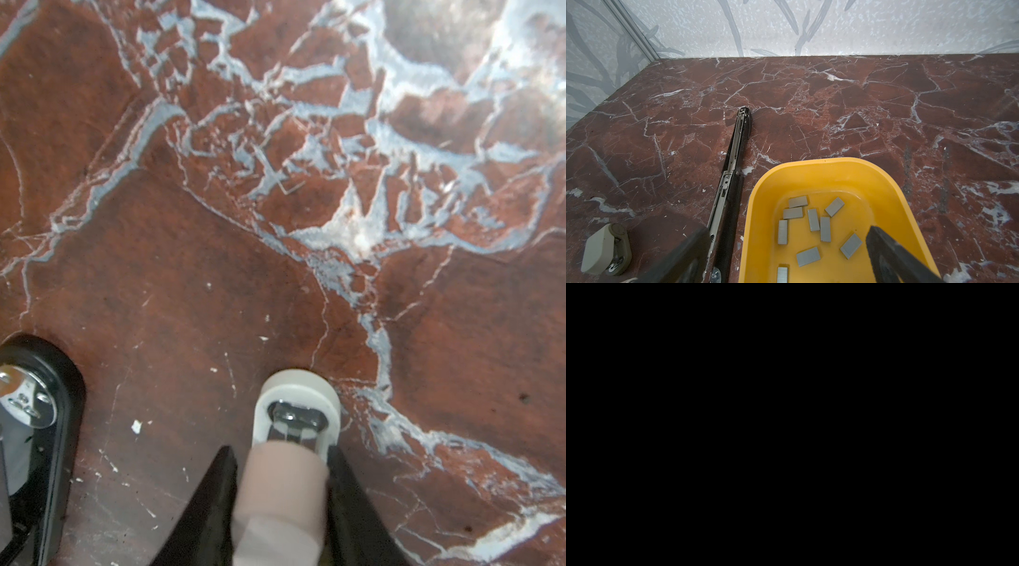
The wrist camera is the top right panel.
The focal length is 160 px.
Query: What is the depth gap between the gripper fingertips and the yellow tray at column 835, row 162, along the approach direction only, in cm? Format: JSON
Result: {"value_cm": 10.2}
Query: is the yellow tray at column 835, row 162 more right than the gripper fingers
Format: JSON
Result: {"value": true}
